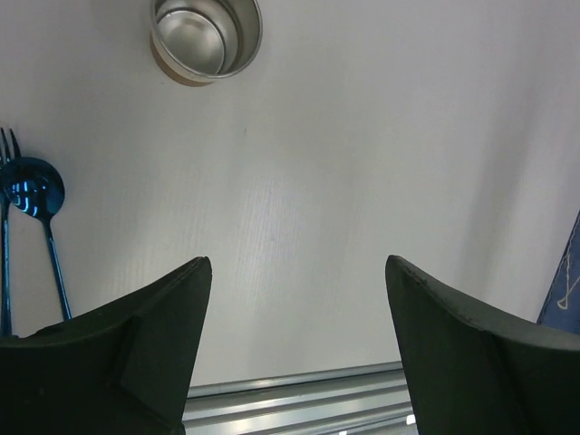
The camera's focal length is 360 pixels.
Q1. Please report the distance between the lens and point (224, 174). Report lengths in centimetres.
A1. 35.0 centimetres

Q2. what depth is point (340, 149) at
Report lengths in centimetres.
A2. 39.8 centimetres

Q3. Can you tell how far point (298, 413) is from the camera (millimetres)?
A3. 443 millimetres

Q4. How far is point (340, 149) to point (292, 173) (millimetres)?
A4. 64 millimetres

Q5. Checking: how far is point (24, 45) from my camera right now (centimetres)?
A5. 26.6 centimetres

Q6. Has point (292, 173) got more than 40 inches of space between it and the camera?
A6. No

